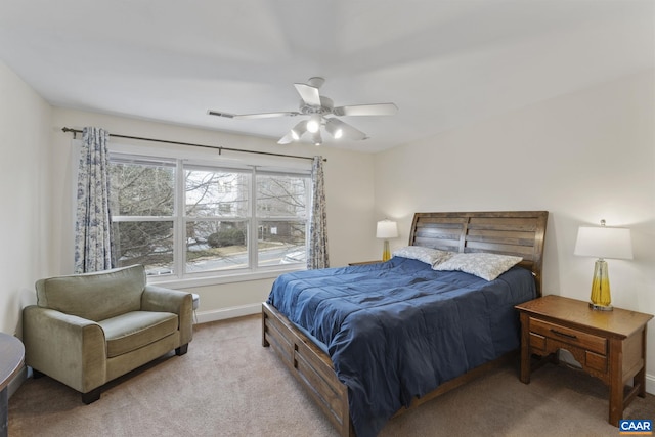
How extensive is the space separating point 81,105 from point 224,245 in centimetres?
216

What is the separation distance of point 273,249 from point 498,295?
9.90 feet

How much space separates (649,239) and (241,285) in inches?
165

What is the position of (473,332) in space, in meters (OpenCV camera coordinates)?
(1.09, 0.85, 2.12)

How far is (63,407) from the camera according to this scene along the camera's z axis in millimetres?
2033

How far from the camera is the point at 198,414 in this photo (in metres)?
1.98

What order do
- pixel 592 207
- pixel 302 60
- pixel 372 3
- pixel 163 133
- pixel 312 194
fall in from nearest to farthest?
1. pixel 372 3
2. pixel 302 60
3. pixel 592 207
4. pixel 163 133
5. pixel 312 194

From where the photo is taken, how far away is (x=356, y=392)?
1542 mm

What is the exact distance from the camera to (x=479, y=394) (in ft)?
7.14

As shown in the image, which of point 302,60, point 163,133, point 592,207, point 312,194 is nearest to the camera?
point 302,60

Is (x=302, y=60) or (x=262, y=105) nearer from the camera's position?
(x=302, y=60)

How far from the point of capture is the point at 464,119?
3.34 m

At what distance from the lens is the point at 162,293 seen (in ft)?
9.53

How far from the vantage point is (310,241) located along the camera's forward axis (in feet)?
14.1

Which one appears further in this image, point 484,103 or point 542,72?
point 484,103

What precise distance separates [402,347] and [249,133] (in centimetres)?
327

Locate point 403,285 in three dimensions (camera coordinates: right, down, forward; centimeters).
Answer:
(70, 61, 259)

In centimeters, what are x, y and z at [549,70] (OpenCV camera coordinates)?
(175, -117, 223)

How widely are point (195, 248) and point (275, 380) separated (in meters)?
2.16

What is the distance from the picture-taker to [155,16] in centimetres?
162

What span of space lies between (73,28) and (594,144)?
13.2ft

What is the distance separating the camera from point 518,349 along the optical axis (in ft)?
8.29

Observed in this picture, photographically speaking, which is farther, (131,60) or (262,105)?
(262,105)
